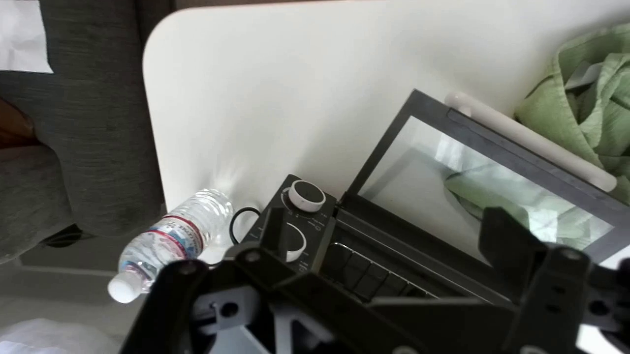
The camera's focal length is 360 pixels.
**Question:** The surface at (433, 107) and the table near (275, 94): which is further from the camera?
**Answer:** The table near (275, 94)

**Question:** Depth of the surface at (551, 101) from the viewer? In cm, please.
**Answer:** 39.3 centimetres

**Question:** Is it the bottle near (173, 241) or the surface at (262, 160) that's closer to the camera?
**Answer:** The bottle near (173, 241)

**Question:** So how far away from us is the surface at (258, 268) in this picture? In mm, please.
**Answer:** 110 millimetres

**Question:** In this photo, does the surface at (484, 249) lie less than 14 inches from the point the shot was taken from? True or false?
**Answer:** True

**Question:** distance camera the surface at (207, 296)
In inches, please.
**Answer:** 4.2 inches

